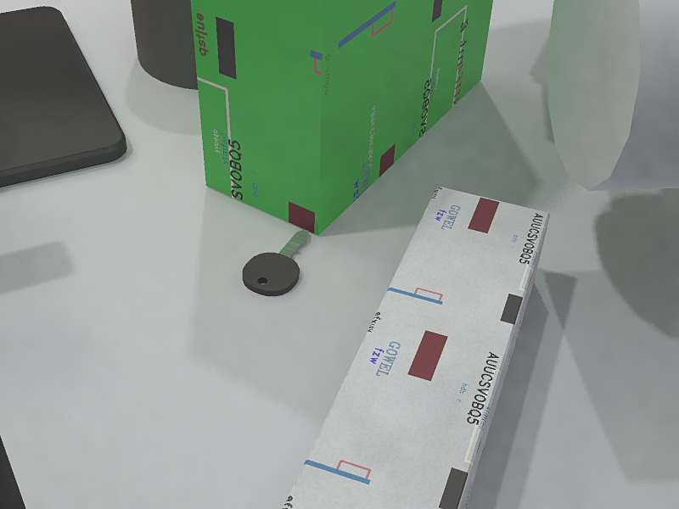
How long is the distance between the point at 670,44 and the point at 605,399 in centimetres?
12.6

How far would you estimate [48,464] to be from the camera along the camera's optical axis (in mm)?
291

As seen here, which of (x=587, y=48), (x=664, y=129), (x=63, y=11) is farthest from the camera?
(x=63, y=11)

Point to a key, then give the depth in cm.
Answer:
[275,269], 35.9 cm

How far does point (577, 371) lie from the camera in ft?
1.076

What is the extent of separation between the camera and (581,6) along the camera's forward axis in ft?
1.003

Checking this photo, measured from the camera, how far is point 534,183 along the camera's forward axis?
41.3 centimetres

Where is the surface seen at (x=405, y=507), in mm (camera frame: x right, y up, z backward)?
(18, -68, -242)

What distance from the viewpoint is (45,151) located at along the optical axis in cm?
40.5

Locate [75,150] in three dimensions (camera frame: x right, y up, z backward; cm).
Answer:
(-11.9, 4.7, -40.7)

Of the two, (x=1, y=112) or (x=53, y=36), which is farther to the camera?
(x=53, y=36)

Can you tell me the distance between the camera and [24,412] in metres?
0.306

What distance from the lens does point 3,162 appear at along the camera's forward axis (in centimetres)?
39.8

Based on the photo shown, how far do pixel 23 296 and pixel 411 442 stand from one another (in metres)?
0.172

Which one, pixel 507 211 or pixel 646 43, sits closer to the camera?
pixel 646 43

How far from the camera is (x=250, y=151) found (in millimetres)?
373

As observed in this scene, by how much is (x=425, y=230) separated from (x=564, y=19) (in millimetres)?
90

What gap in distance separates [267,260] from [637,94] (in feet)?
0.524
